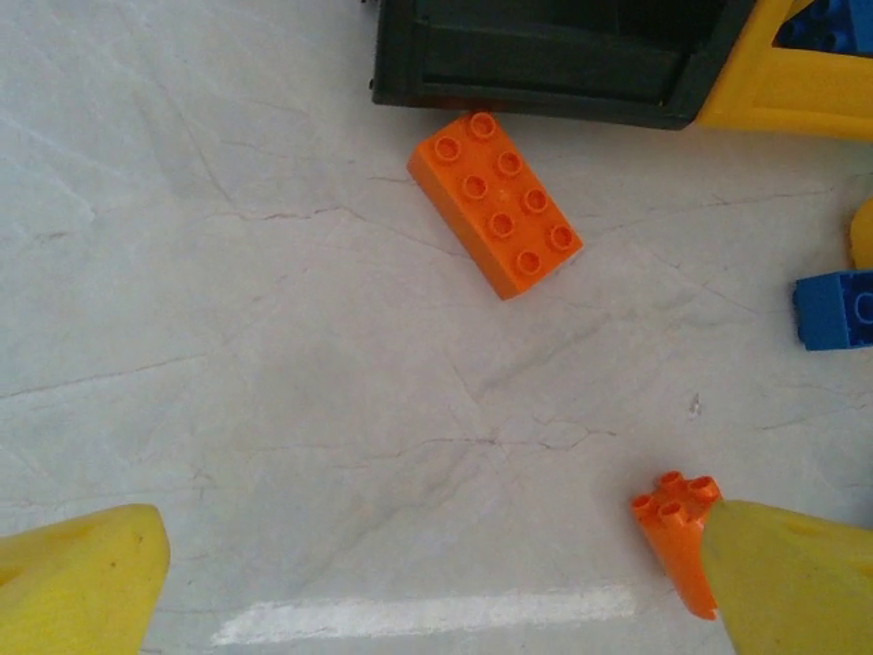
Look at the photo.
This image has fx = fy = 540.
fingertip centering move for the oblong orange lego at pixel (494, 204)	Right by 1 inch and up by 1 inch.
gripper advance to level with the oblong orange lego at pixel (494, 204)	5 inches.
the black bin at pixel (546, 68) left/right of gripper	Right.
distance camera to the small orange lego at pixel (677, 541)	7 inches.
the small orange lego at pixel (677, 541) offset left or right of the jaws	Right by 3 inches.
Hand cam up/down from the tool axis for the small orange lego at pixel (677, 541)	Down.
